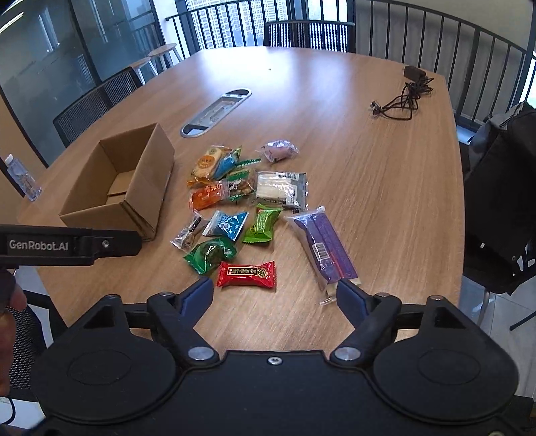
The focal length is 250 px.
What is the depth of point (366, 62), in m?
0.730
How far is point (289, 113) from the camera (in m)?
0.541
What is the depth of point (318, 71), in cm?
69.0
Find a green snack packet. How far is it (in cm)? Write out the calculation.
Position in the image: (207, 255)
Endpoints: (190, 265), (231, 241)
Size in pixels = sqrt((231 - 190)^2 + (265 - 241)^2) = 48 px
True size ≈ 6.3 cm
Distance = focal length * true size / size in pixels = 250 * 6.3 / 48 = 32.8 cm
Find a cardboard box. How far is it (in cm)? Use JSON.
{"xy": [118, 191], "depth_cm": 44.0}
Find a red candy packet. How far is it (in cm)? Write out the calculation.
Position in the image: (261, 276)
Endpoints: (218, 274), (275, 274)
Size in pixels = 275 - 218 = 57 px
True size ≈ 7.2 cm
Distance = focal length * true size / size in pixels = 250 * 7.2 / 57 = 31.6 cm
